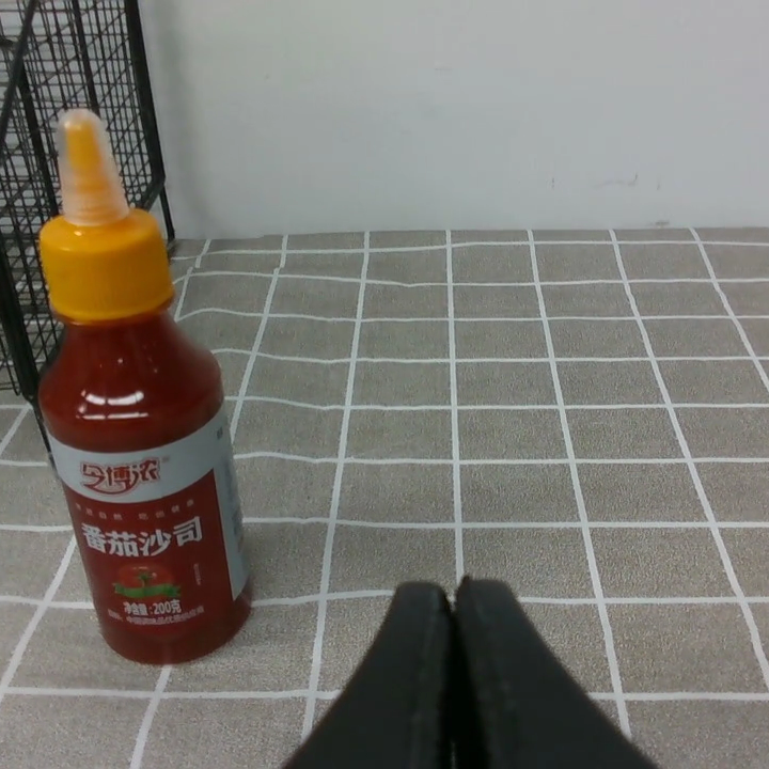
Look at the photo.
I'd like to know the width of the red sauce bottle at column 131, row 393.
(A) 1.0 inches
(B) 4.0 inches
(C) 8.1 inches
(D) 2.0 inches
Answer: D
